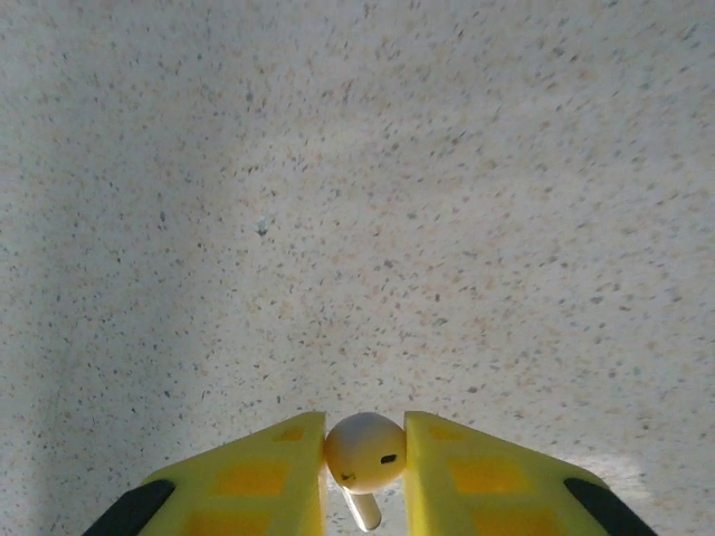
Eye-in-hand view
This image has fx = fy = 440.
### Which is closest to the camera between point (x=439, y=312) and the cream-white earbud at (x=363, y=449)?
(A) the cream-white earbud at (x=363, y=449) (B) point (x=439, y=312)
(A)

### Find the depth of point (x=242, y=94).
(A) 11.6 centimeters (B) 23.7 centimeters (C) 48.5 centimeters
(B)

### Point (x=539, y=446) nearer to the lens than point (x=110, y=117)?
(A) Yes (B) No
(A)

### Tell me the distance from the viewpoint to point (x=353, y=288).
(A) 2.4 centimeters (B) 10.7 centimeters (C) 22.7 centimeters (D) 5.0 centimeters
(C)

